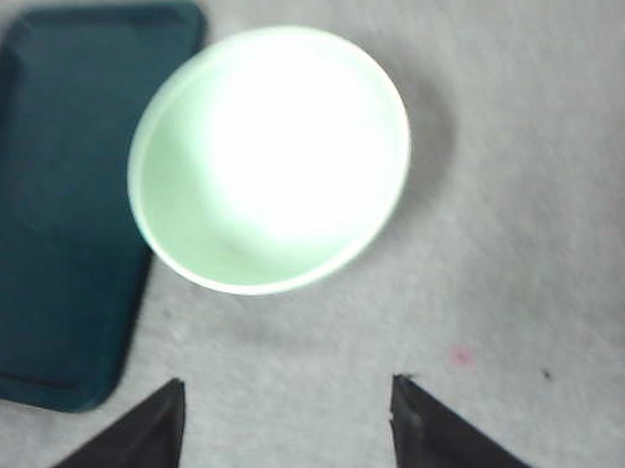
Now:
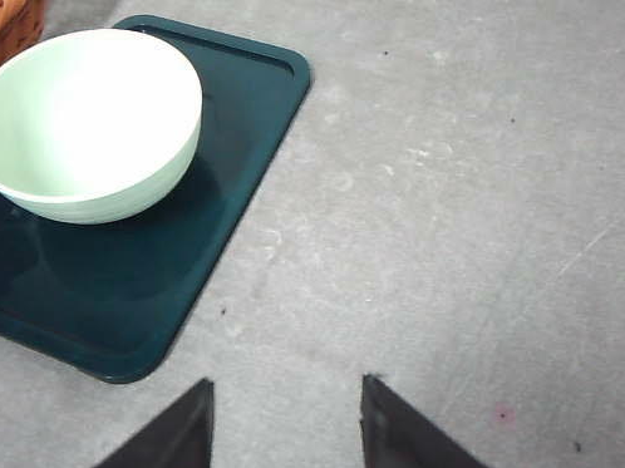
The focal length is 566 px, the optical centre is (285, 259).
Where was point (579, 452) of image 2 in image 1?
[548, 380]
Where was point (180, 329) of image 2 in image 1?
[129, 343]
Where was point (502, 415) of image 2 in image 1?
[460, 357]
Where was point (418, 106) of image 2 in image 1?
[325, 14]
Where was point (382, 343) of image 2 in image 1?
[326, 308]
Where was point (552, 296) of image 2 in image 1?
[502, 208]
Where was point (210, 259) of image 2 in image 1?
[140, 263]
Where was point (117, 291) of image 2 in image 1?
[63, 320]
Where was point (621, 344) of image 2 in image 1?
[587, 245]
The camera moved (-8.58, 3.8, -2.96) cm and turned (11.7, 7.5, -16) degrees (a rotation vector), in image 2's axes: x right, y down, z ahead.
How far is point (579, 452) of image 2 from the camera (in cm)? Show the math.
In image 1: (548, 380)
Lens distortion: small
Corrected for the turn = (548, 380) rotated by (-11.7, -7.5, 16) degrees = (420, 560)
Parallax in x = 420 - 579 = -159 px
Pixels from centre = 420 - 285 = 135 px
Depth = (focal length · move right - pixels from centre · move ahead) / parallax = (566 · (-8.58) - 135 · (-2.96)) / (-159) = (-4856.28 - (-399.6)) / (-159) = -4456.68 / (-159) = 28.0 cm
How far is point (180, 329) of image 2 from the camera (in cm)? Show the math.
In image 1: (129, 343)
Lens distortion: small
Corrected for the turn = (129, 343) rotated by (-11.7, -7.5, 16) degrees = (1, 410)
Parallax in x = 1 - 180 = -179 px
Pixels from centre = 1 - 285 = -284 px
Depth = (focal length · move right - pixels from centre · move ahead) / parallax = (566 · (-8.58) - (-284) · (-2.96)) / (-179) = (-4856.28 - 840.64) / (-179) = -5696.92 / (-179) = 31.8 cm
